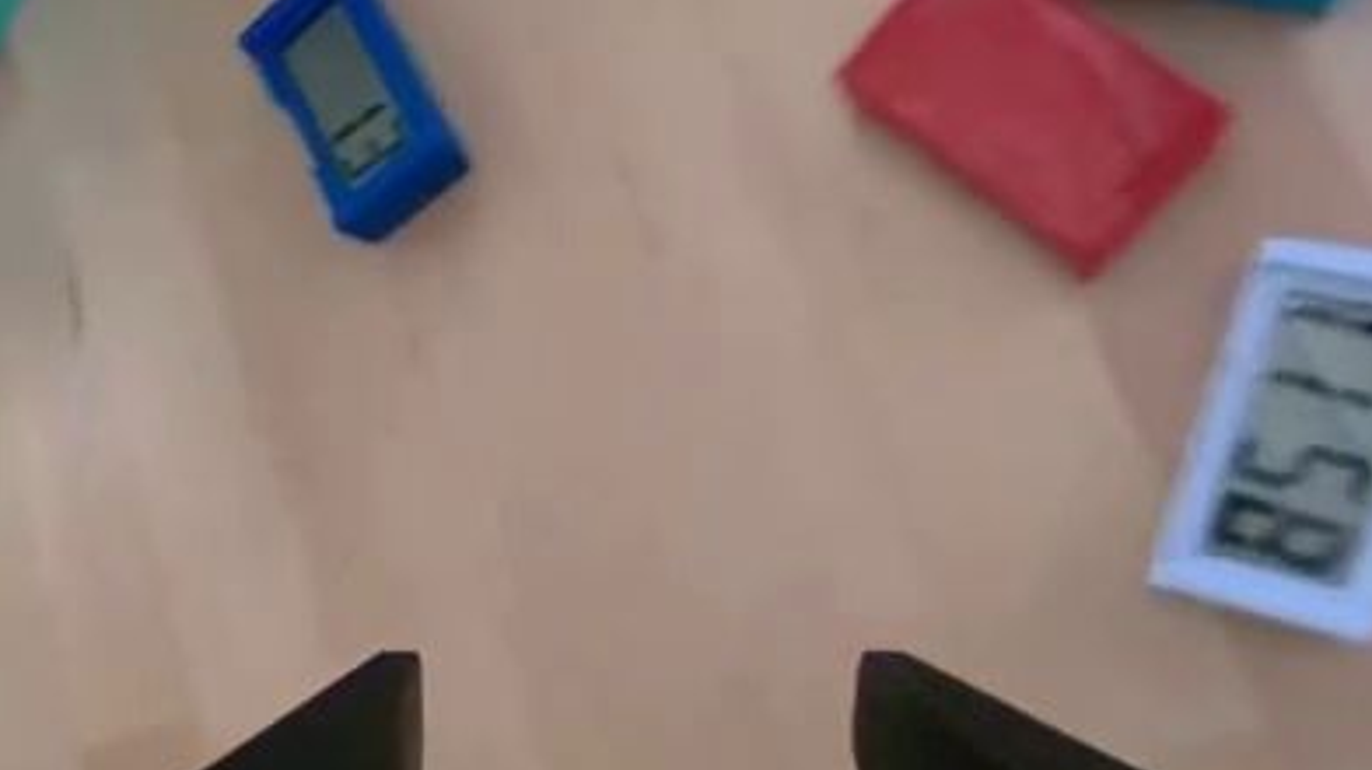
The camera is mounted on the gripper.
The camera is separated from the block at (1048, 110) by 20.4 cm.
The length of the block at (1048, 110) is about 6.1 cm.
